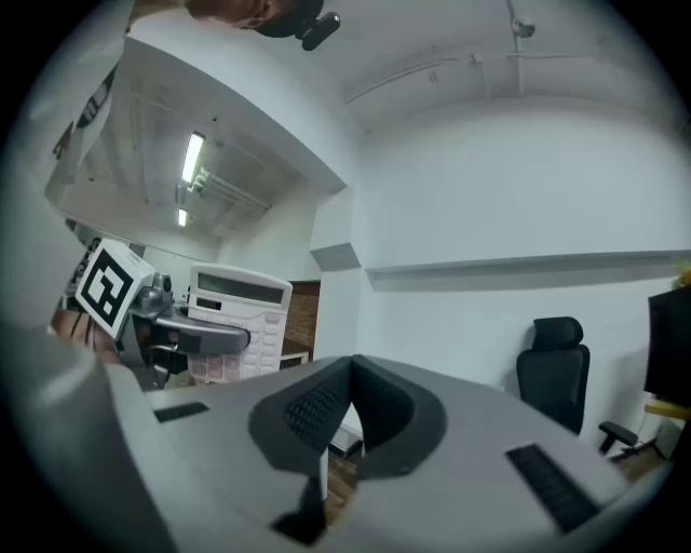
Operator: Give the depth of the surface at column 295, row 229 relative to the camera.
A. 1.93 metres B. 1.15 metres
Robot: A
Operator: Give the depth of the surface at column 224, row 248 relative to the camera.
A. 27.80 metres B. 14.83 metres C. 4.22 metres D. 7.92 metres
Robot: C
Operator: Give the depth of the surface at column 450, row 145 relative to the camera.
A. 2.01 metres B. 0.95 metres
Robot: B
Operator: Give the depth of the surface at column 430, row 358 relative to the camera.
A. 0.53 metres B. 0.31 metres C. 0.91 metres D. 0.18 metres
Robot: C
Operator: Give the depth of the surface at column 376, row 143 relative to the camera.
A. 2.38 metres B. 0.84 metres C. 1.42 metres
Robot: C
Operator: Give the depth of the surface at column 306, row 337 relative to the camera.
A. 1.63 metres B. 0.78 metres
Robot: A
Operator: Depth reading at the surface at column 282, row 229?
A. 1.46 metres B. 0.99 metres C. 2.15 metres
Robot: C
